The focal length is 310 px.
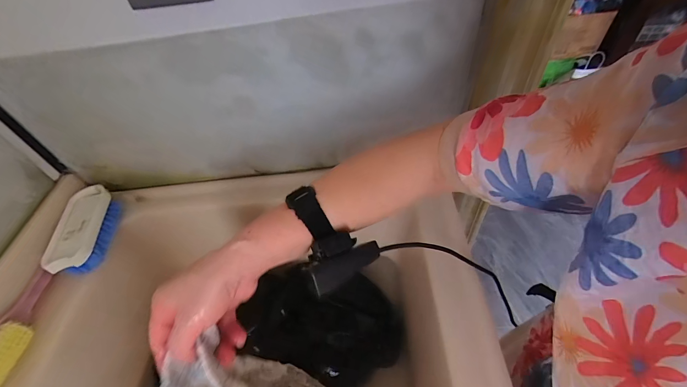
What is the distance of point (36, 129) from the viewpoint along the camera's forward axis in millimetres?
448

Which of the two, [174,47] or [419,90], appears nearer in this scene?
[174,47]

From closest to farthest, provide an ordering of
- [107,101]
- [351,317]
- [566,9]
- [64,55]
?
[566,9], [64,55], [107,101], [351,317]

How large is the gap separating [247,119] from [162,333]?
0.28 meters

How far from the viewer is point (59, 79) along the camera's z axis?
1.287 ft

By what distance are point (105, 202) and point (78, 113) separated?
0.474ft

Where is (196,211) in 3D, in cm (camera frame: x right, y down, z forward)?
(-24.2, 3.0, 51.6)

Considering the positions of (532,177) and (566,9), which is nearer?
(532,177)

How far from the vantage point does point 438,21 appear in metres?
0.36

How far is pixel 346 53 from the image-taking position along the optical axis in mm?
381

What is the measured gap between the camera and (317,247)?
275 mm

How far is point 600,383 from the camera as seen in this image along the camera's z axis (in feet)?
0.70

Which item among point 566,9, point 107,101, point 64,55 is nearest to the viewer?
point 566,9

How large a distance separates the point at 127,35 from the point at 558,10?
468 mm

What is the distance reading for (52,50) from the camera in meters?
0.37

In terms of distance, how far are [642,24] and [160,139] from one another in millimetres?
2509

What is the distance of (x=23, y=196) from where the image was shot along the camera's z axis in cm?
46.0

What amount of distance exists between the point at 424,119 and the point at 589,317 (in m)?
0.31

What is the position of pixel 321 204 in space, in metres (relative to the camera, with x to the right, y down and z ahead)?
(-0.021, 0.010, 0.288)

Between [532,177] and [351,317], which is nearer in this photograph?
[532,177]

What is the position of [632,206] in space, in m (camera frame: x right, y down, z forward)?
(0.152, 0.007, 0.165)

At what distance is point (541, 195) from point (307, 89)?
298mm

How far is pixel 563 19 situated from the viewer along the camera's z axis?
33.9 centimetres
